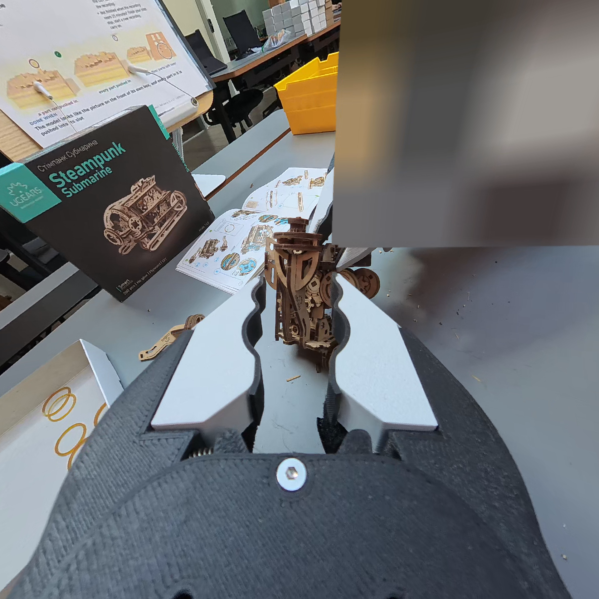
**Work out how far the spot at pixel <87, 304> is from the camera's viewpoint. In mm, please. Just the number.**
370

**Judge whether the spot at pixel <42, 360> lies more than 800 mm away from the camera. Write 1 for yes and 0 for no.**
0

**Report the point-to-point distance between the spot at pixel <385, 425> and the spot at pixel <87, 304>. In mm, please. Just the number.**
455

**What's the 3D distance the spot at pixel <303, 51> to the spot at pixel <509, 292>, in mm? Just the number.**
3482

**Tell me the distance between the camera and the spot at pixel <385, 425>. In mm, please. Just the number.**
63

**The spot at pixel <509, 292> is how far from the camera, in mm? Just the number.**
218

**Where along the depth axis is the spot at pixel <244, 554>, counting from the camera, in mm? Just the number.**
41

